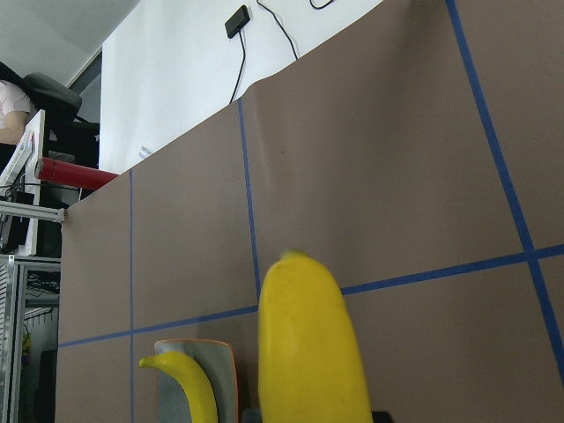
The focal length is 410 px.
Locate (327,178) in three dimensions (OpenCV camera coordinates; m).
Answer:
(0.070, -0.049, 0.626)

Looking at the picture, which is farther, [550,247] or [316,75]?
[316,75]

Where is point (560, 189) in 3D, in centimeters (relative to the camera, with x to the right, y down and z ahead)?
(29.2, -2.1, 42.5)

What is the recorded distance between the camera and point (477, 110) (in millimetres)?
493

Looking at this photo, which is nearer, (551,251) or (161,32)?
(551,251)

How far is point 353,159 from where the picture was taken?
599 mm

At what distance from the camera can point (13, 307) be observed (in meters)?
1.653

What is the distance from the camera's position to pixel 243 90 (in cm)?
96.1

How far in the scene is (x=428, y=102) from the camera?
1.755 feet

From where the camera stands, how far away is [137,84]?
1314 mm

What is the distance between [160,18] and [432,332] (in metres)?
1.232

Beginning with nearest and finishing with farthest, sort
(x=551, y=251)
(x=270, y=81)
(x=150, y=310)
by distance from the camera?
1. (x=551, y=251)
2. (x=270, y=81)
3. (x=150, y=310)

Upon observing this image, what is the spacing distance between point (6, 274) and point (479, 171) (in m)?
1.864

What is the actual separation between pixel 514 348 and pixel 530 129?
0.789 ft

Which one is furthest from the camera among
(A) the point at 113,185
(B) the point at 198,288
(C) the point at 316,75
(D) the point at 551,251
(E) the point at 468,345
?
(A) the point at 113,185

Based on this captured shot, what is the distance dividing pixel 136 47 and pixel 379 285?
3.995 feet

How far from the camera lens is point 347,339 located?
14.1 centimetres

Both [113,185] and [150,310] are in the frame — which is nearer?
[150,310]

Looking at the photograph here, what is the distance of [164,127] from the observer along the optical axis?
1.166 meters

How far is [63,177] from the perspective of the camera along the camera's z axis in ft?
3.815

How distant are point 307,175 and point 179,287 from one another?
0.374 metres

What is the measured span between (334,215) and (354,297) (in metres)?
0.123

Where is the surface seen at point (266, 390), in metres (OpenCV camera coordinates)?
(-0.005, 0.061, 0.137)
